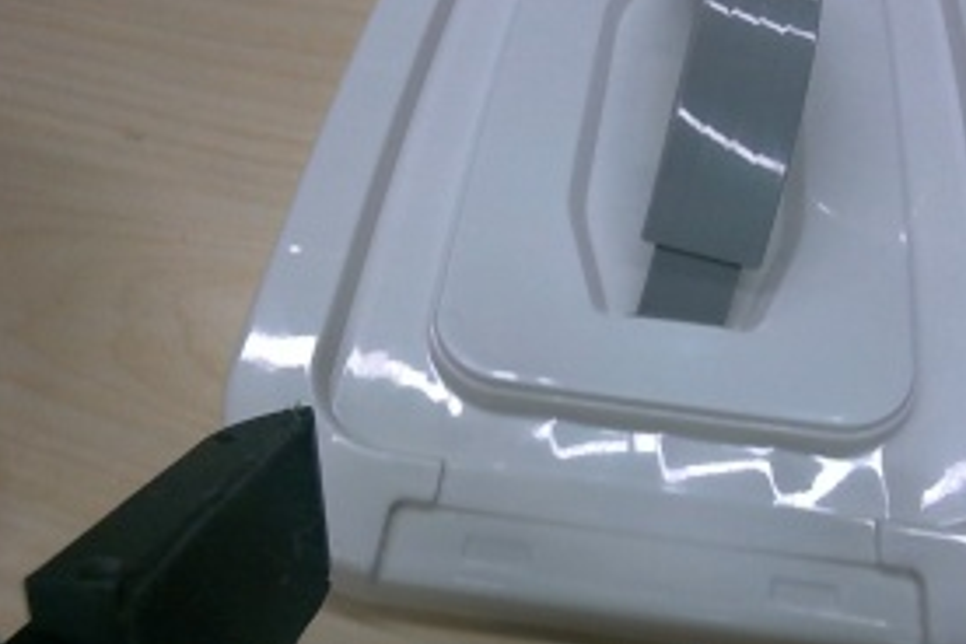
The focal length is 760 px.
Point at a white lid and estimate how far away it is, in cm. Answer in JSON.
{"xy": [638, 425], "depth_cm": 14.7}
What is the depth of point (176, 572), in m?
0.06
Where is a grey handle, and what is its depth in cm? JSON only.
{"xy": [736, 110], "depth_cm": 14.5}
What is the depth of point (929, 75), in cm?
20.2
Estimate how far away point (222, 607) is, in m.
0.07
